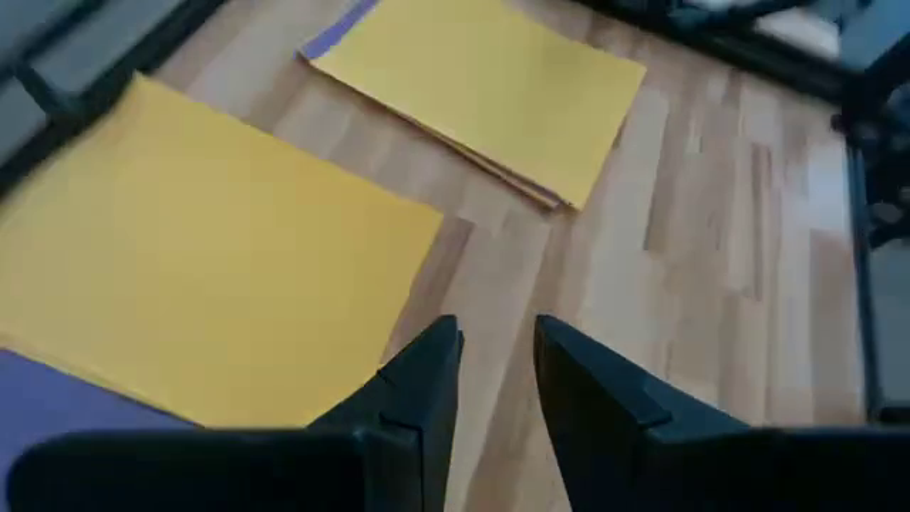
For alignment with the yellow sheet at (209, 260), the direction of travel is left.
In the eye-in-hand camera, the up/down gap between the gripper's aim and the purple sheet at (51, 404) is 13.4 centimetres down.
Measured sideways from the fingers, the position of the purple sheet at (51, 404) is 27.5 centimetres to the left.
From the look of it, the purple sheet at (51, 404) is 29.6 centimetres from the camera.
